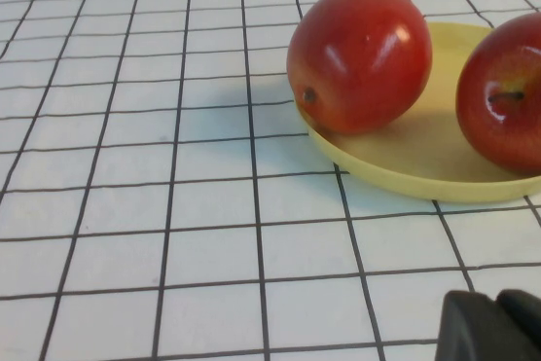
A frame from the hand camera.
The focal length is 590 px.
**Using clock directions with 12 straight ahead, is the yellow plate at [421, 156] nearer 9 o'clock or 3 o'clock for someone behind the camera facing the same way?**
3 o'clock

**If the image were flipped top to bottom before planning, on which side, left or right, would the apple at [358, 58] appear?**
right

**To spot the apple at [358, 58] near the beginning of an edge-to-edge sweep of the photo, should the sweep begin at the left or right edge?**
right

